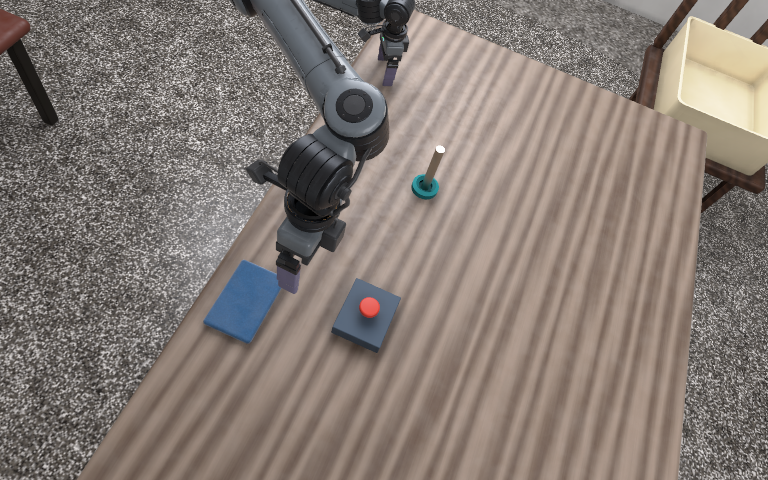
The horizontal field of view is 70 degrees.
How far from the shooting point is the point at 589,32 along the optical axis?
315.7 cm

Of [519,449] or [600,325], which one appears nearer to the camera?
[519,449]

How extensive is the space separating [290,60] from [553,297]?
36.07 inches

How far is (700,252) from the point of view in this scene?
2476mm

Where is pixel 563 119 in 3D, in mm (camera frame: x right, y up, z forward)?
(541, 363, 1656)

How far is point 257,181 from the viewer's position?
27.99 inches

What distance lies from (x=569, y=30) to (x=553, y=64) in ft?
1.113

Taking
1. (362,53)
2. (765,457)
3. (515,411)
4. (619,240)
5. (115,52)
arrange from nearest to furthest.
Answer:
(515,411)
(619,240)
(362,53)
(765,457)
(115,52)

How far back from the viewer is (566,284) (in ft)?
4.463

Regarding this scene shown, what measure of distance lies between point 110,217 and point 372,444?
1.472 meters

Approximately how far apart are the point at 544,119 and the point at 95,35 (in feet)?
6.742

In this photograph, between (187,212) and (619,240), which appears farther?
(187,212)

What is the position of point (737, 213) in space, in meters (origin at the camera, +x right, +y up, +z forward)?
(1.696, 0.127, 2.639)

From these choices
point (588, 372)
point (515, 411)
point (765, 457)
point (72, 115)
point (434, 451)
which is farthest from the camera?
point (72, 115)

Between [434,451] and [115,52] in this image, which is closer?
[434,451]

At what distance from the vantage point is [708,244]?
2.508 m

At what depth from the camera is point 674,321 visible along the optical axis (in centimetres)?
136.2

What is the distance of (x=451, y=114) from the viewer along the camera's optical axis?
62.36 inches

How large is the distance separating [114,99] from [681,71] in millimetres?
2266

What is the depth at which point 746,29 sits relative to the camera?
10.404 feet

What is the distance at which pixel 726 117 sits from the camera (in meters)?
2.230

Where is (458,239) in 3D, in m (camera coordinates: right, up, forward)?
(0.186, 0.001, 1.371)

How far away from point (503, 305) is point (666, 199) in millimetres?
645
